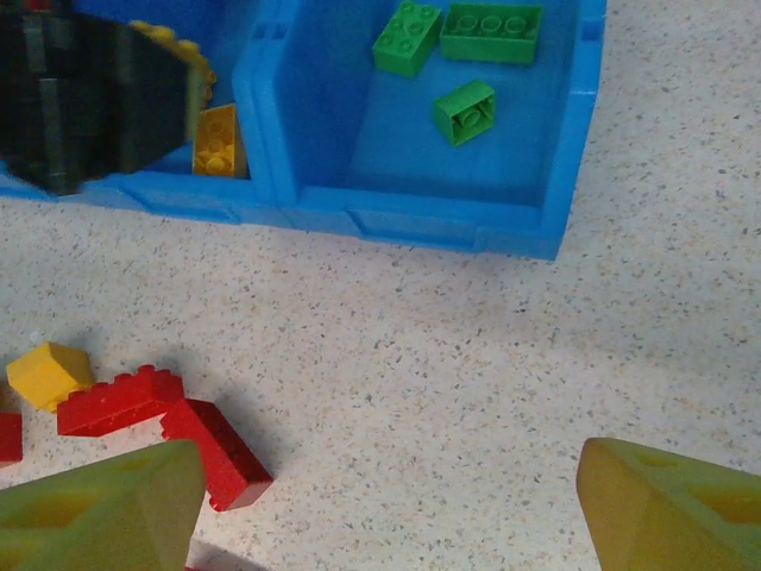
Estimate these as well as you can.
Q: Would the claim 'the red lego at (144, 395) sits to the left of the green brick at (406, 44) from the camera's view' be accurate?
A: yes
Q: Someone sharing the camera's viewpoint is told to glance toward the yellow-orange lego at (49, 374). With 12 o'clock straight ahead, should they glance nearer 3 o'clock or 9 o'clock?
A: 9 o'clock
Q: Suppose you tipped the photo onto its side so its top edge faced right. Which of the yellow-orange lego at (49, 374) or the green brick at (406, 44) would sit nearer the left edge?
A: the yellow-orange lego
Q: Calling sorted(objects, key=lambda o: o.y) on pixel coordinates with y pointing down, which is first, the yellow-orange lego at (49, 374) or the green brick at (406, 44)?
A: the green brick
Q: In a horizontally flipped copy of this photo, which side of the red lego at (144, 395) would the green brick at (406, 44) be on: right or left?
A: left
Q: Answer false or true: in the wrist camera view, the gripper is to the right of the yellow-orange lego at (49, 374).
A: true
